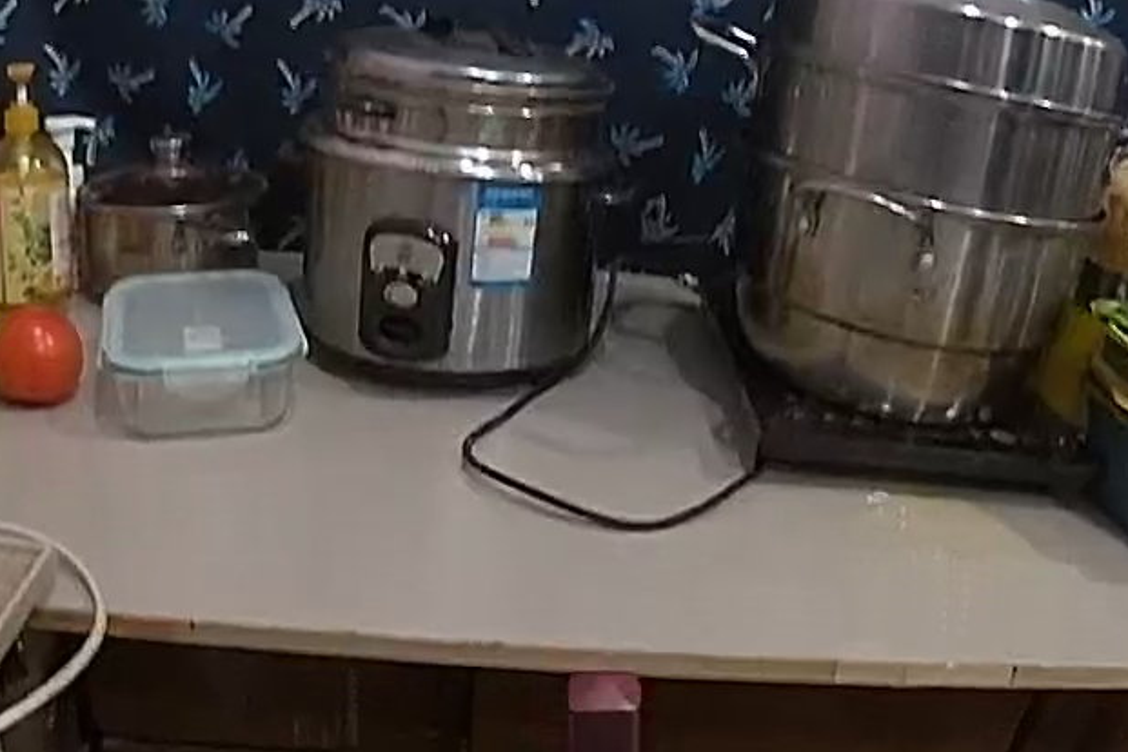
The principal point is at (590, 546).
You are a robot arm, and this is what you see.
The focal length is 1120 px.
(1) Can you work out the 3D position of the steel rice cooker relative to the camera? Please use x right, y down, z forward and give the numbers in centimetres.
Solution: (-10.6, -20.7, 78.9)
